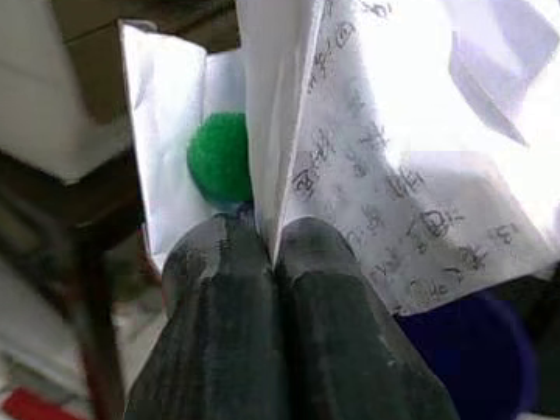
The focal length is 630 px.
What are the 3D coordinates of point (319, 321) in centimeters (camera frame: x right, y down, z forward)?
(0.4, 1.2, 6.8)

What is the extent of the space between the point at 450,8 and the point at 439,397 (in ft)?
0.268

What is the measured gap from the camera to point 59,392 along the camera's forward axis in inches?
37.43

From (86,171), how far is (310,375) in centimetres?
67.0

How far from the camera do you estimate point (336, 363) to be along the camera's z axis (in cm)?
6.4

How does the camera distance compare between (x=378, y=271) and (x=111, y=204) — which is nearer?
(x=378, y=271)

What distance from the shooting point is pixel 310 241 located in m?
0.093

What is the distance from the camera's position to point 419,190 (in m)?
0.109

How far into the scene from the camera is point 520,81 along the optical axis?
0.401 feet

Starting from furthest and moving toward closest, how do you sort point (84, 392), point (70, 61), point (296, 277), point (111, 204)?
1. point (84, 392)
2. point (111, 204)
3. point (70, 61)
4. point (296, 277)

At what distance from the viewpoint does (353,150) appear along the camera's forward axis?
0.360 ft

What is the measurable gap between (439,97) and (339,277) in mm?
49

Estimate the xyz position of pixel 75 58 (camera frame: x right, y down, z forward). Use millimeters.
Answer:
(-171, -127, 520)

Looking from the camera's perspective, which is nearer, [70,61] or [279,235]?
[279,235]

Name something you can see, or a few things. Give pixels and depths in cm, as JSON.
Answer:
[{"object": "crumpled white paper wad", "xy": [400, 148], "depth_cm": 10.8}]

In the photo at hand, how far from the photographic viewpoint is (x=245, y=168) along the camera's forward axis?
0.120 meters

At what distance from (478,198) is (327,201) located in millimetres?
25

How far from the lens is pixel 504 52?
0.407ft
